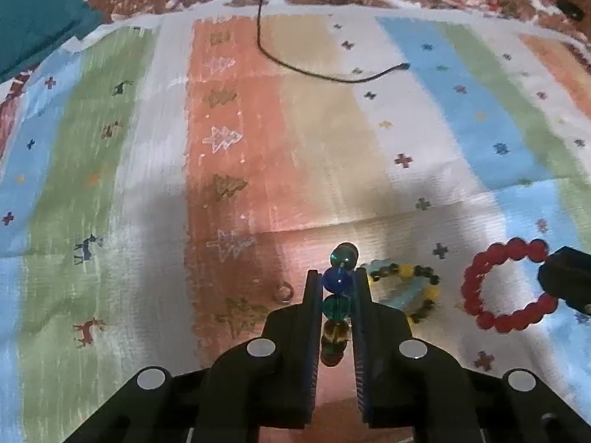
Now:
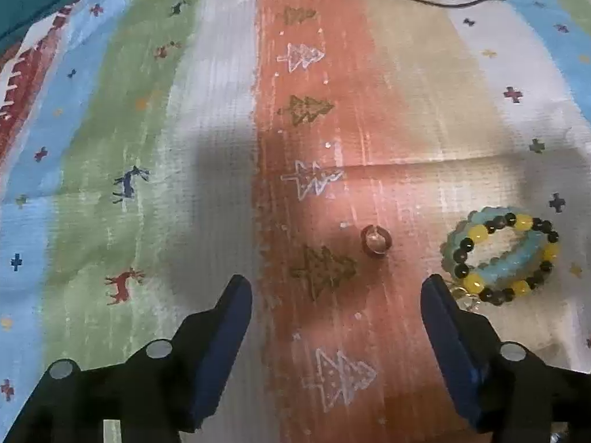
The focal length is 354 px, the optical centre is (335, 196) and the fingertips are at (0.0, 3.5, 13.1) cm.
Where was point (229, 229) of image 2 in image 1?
[168, 286]
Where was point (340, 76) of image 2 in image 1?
[254, 155]
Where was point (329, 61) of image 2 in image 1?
[246, 142]
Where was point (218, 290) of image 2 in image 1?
[162, 334]
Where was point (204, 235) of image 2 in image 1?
[150, 291]
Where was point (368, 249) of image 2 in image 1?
[276, 299]
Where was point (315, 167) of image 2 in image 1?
[232, 235]
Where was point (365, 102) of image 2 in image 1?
[274, 178]
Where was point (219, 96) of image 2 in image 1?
[156, 175]
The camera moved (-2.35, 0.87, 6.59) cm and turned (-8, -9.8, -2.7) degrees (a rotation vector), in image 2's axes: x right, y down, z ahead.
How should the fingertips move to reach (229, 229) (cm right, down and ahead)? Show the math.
In image 1: (168, 286)
Lens distortion: too large to triangulate
Depth ≈ 22.8 cm
Right of the camera ≈ -7.1 cm
Down from the camera ≈ 2.2 cm
From the fingertips = (right, down, depth) − fingertips = (-7.1, 2.2, 22.8) − (0.0, 3.5, 13.1) = (-7.1, -1.3, 9.7) cm
Between the fingers? no
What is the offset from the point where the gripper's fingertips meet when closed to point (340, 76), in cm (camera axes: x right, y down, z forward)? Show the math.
In image 1: (254, 155)
Lens distortion: too large to triangulate
Depth ≈ 29.5 cm
Right of the camera ≈ 0.4 cm
Down from the camera ≈ -10.4 cm
From the fingertips = (right, down, depth) − fingertips = (0.4, -10.4, 29.5) − (0.0, 3.5, 13.1) = (0.4, -13.9, 16.4) cm
Between the fingers? no
